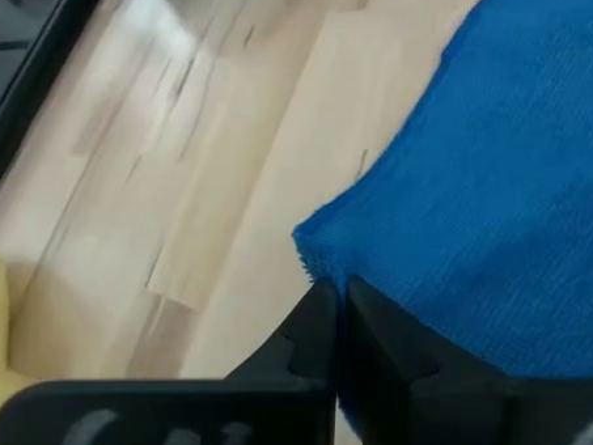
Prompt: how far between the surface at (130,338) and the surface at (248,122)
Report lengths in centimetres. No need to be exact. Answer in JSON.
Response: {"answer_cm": 11}

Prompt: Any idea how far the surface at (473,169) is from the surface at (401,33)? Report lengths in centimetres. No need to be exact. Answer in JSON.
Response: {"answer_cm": 7}

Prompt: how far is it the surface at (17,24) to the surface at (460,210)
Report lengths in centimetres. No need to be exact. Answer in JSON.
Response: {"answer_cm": 297}

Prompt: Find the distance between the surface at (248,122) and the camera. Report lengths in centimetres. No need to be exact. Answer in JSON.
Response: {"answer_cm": 20}

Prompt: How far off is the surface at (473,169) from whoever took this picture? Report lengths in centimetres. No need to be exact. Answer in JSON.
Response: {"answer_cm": 13}

